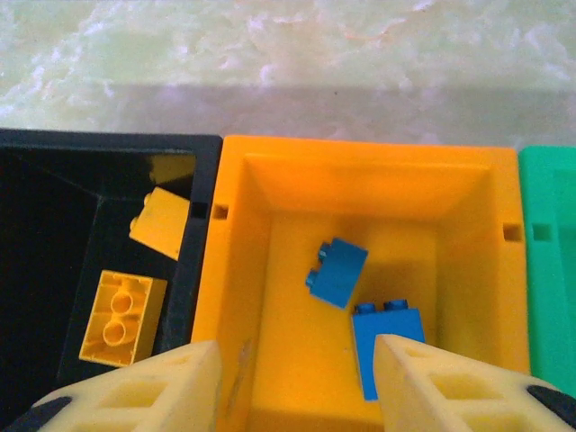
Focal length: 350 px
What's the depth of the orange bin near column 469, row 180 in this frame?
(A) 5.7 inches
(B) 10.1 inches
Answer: A
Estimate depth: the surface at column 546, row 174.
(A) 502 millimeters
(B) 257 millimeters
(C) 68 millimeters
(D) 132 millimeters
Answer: D
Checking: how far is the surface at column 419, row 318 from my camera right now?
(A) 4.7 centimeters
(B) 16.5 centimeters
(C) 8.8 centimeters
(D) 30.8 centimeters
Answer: B
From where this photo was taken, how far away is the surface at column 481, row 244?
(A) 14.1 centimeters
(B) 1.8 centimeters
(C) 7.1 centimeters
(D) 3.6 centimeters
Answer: A
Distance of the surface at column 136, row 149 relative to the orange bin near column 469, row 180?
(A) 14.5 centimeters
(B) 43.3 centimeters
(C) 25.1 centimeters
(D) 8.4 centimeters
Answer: A
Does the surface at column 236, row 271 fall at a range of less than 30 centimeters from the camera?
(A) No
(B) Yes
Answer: B
